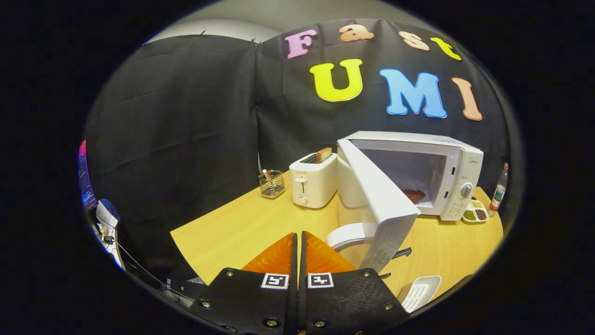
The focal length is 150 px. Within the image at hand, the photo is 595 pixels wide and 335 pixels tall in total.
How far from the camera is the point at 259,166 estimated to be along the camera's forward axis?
109.8 centimetres

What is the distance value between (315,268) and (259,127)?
1.056 metres

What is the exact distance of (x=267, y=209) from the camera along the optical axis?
1.765 feet

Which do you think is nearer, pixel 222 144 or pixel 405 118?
pixel 405 118

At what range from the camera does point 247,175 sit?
1.008 metres

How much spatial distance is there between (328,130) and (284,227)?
62.8 cm

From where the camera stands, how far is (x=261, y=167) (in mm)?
1124

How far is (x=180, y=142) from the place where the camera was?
23.83 inches

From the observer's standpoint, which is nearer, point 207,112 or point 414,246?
point 414,246

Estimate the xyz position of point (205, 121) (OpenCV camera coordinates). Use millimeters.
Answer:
(-557, -345, 699)

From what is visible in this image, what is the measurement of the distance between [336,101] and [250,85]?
2.066ft

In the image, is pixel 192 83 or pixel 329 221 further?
pixel 192 83

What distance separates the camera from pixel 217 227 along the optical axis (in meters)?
0.423

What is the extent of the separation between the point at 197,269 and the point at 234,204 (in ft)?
1.258

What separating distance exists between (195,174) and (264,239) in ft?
2.070

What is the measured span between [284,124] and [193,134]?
0.560 meters

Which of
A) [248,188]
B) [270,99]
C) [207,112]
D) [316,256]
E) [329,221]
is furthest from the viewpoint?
[248,188]

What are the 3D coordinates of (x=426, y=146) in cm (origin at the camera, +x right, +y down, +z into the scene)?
(28.9, -7.3, 26.1)

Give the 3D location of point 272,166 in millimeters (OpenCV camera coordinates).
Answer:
(-209, -59, 1068)

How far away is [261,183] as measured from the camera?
61.1cm

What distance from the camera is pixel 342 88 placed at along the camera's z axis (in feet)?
2.228

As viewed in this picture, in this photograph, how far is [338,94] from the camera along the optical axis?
2.308ft

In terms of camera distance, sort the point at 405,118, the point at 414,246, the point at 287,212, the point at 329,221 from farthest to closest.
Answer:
the point at 405,118
the point at 287,212
the point at 329,221
the point at 414,246
